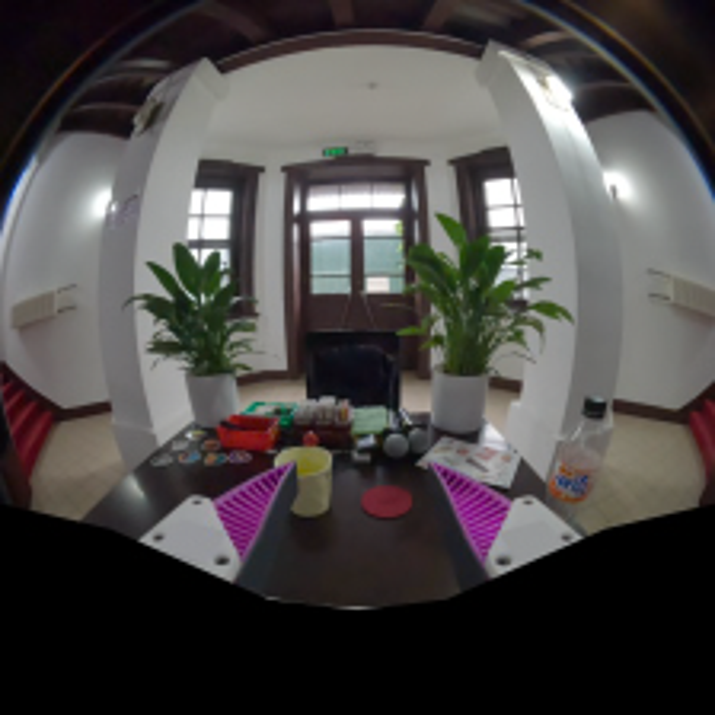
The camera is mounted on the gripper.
Input: Where in the image do you see a pale yellow cup, and how far from the camera (in cm)? Format: JSON
Output: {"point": [311, 480], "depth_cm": 38}
Input: Give me the range from the camera to point (x=368, y=231). Report lengths in cm. Round it. Format: JSON
Output: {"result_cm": 358}
Input: Who's farther from the camera here, point (x=212, y=365) or point (x=352, y=225)? Format: JSON
Output: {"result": "point (x=352, y=225)"}
Input: Can you see a small bottle? Format: JSON
Output: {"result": true}
Input: Which is at less depth: the dark wooden door @ (x=355, y=256) or point (x=480, y=426)? Format: JSON
Output: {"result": "point (x=480, y=426)"}
